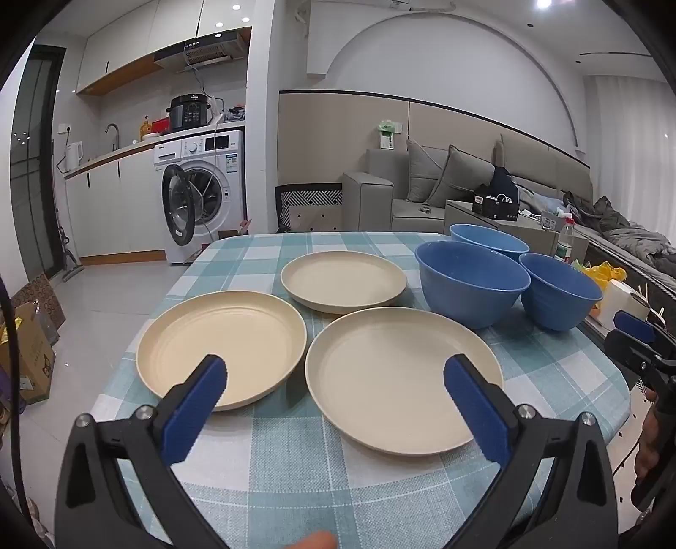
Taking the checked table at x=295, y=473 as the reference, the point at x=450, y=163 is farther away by 1.269 metres.
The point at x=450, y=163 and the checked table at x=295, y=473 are 1.730 metres apart.
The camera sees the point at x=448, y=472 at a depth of 0.148 metres.
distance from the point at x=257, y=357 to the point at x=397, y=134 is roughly 2.074 metres
